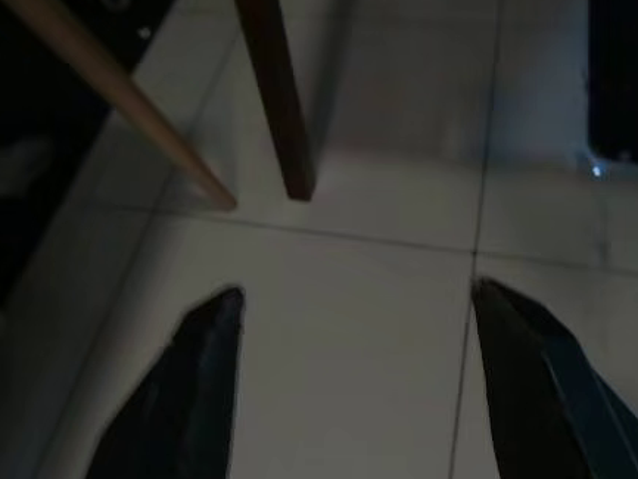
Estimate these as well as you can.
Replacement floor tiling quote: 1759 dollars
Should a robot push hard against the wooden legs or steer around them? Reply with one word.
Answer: Around
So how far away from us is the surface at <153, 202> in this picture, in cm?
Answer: 106
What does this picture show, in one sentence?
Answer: It shows a gripper's view of a dim tiled floor with two wooden legs standing on it.
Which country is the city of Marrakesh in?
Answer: Marrakesh is in Morocco.
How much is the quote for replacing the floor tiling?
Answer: 1759 dollars
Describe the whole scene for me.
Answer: A dimly lit floor of pale square tiles is seen from above, with two dark gripper fingers reaching in from the bottom. Two wooden legs, one lighter and one darker, come down to the floor near the top left. A dark object with a small bluish light beside it is partly visible at the top right.
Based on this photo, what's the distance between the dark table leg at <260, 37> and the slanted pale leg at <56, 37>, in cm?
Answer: 23
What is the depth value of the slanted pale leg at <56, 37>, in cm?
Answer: 65
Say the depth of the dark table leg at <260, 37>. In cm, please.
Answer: 73
